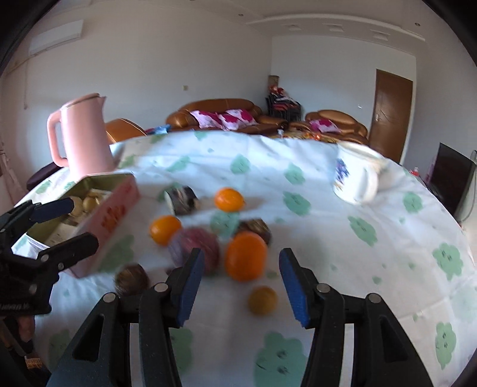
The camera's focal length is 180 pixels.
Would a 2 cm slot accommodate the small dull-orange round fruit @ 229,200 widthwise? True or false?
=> false
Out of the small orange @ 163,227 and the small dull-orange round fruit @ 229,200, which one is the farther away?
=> the small dull-orange round fruit
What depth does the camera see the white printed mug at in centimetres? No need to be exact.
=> 25 cm
